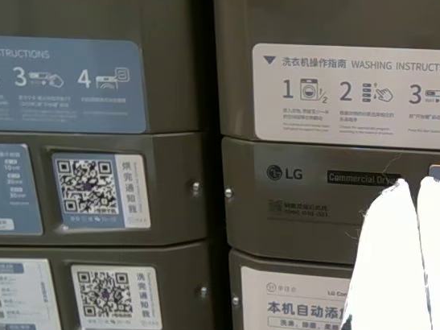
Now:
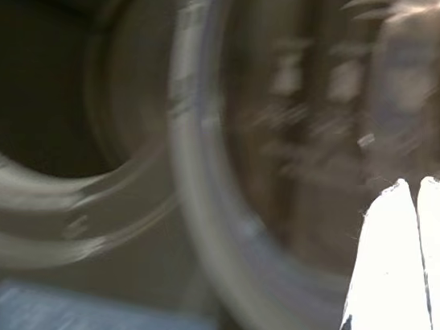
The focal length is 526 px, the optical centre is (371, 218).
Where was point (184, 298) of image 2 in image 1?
[93, 13]
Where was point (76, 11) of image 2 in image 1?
out of view
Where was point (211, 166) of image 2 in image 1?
out of view
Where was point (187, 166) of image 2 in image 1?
out of view
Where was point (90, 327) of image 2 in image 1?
out of view
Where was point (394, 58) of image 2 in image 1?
out of view
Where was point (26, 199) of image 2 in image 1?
out of view
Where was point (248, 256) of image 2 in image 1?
out of view
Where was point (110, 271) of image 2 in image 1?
out of view
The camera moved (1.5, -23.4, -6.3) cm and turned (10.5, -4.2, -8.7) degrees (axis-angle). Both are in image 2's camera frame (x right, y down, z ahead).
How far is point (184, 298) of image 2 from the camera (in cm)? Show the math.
Match in image 1: (93, 13)
Lens distortion: small
Without the rotation = (93, 13) rotated by (-10.5, 4.2, 8.7) degrees = (178, 89)
Shift in y = 89 - 298 = -209 px
Pixels from centre = 89 - 218 = -129 px
Depth = (focal length * move down - pixels from centre * move ahead) / shift = (526 * (-23.4) - (-129) * (-6.3)) / (-209) = (-12308.4 - 812.7) / (-209) = -13121.1 / (-209) = 62.8 cm
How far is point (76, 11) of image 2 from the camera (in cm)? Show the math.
Match in image 1: out of view, so can't triangulate
Depth ≈ 114.4 cm
